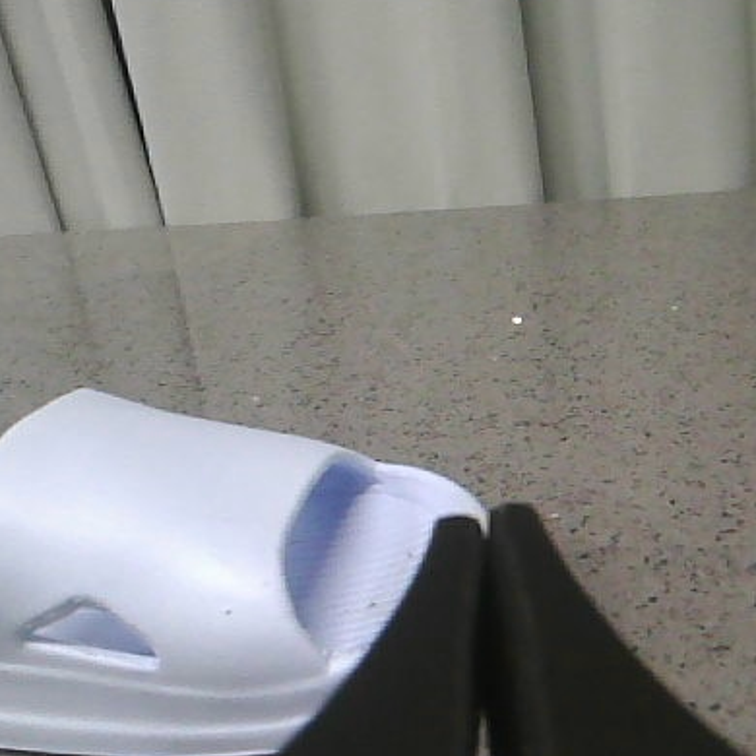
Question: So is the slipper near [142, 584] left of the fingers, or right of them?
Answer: left

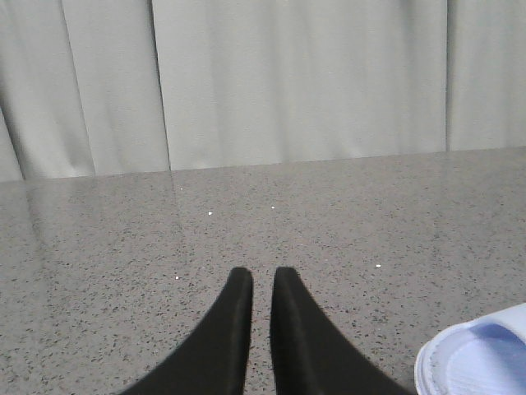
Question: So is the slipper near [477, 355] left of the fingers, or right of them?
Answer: right

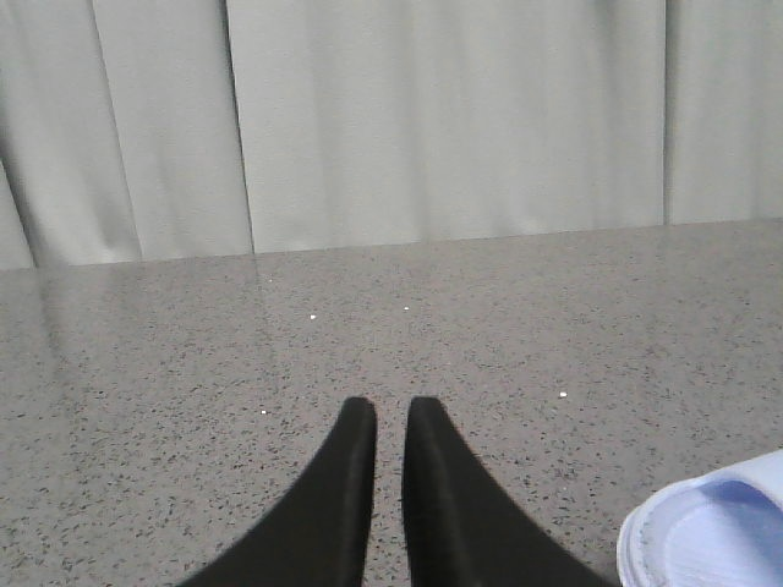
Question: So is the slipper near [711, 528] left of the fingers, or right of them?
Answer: right

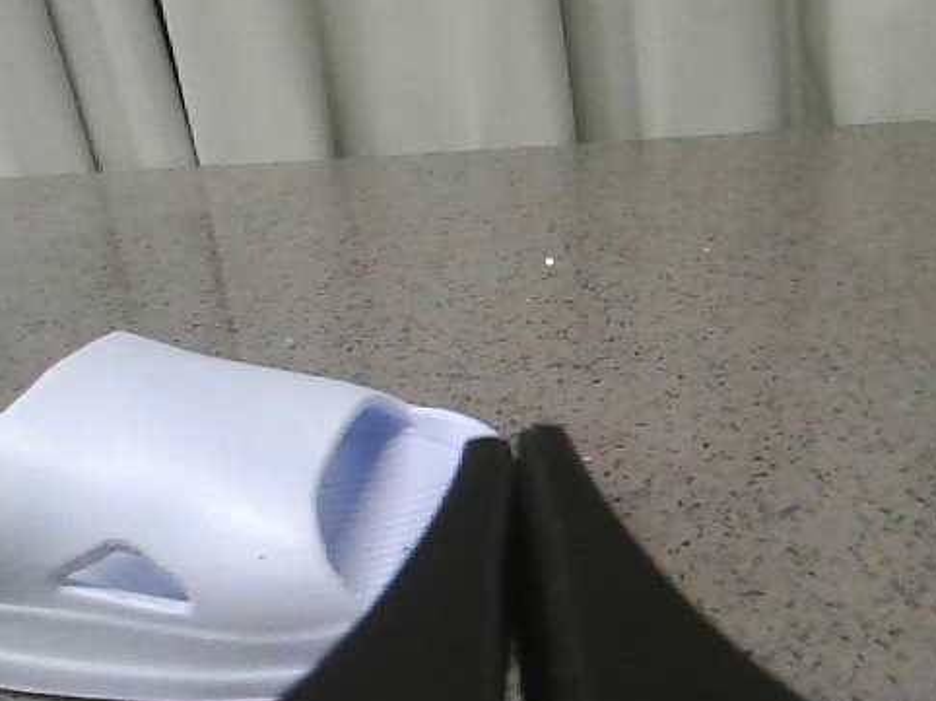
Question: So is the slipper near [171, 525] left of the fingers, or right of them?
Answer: left

